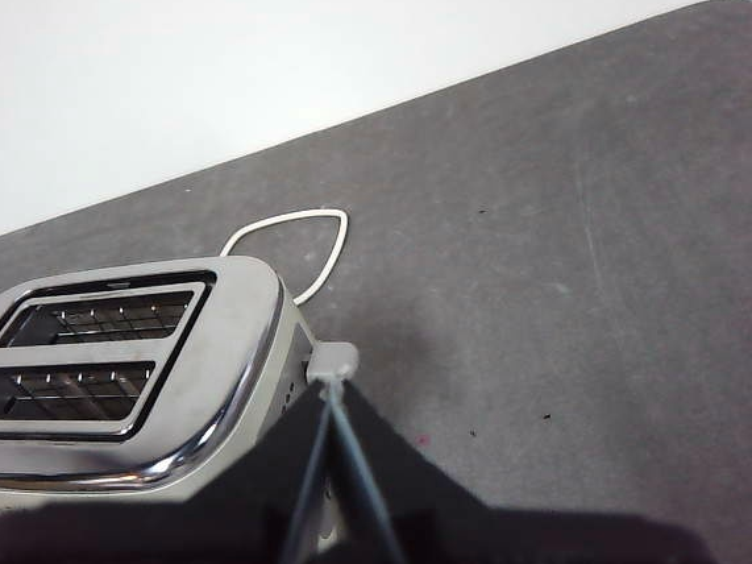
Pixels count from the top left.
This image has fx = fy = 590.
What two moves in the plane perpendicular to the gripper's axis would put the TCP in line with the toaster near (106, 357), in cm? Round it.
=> The sideways and vertical offset from the gripper's axis to the toaster near (106, 357) is 13 cm left and 9 cm down.
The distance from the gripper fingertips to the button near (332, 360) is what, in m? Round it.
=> The fingertips are 0.21 m from the button near (332, 360).
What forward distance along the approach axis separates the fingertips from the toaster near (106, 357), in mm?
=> Close to 173 mm.
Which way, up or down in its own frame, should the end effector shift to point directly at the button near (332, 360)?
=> For pointing at the button near (332, 360), the required vertical shift in the gripper frame is down.
